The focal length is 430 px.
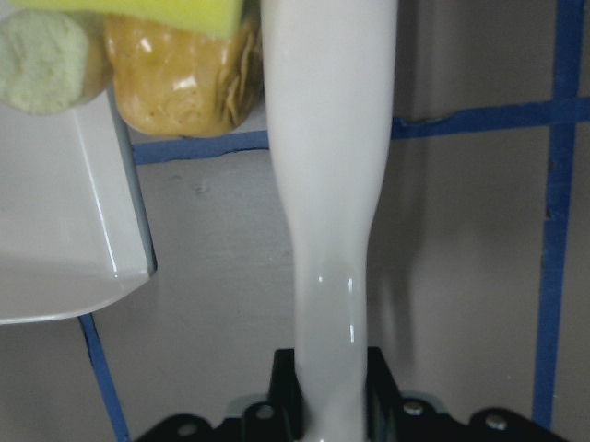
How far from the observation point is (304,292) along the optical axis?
12.8cm

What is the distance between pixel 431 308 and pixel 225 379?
0.388 feet

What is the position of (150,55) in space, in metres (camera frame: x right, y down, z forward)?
(-0.049, -0.053, 0.139)

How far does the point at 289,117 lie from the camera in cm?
11.9

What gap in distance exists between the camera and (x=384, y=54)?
0.12m

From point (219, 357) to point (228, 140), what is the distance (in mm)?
118

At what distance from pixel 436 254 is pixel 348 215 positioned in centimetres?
8.9

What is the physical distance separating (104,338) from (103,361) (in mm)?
16

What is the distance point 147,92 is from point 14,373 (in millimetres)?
213

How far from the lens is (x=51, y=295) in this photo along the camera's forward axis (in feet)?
0.69

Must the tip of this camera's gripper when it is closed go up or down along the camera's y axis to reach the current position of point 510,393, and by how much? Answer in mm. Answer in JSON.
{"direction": "down", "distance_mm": 29}

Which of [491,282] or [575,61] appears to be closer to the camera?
[575,61]

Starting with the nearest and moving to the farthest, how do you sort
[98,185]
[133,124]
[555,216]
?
[133,124]
[555,216]
[98,185]

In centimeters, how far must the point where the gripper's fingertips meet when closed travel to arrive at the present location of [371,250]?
6.4

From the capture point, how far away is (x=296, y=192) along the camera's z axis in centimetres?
12.4

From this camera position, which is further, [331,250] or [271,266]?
[271,266]

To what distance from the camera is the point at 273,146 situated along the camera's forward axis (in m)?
0.13

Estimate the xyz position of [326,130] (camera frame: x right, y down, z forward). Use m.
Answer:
(0.007, -0.024, 0.117)

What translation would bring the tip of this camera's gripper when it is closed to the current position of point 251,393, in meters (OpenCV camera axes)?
(-0.038, 0.037, 0.076)

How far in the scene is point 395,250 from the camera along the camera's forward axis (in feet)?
0.65

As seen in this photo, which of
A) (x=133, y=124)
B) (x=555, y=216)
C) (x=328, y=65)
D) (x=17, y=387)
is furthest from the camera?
(x=17, y=387)

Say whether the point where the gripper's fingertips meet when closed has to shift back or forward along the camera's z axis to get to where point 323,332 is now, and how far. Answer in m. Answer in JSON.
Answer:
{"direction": "back", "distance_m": 0.032}

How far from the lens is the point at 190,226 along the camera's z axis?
0.21 m

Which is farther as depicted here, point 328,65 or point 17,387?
point 17,387

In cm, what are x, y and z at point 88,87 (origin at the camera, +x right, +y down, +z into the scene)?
(-7.6, -4.7, 15.4)

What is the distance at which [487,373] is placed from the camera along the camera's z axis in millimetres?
212

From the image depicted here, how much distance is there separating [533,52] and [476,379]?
0.505ft
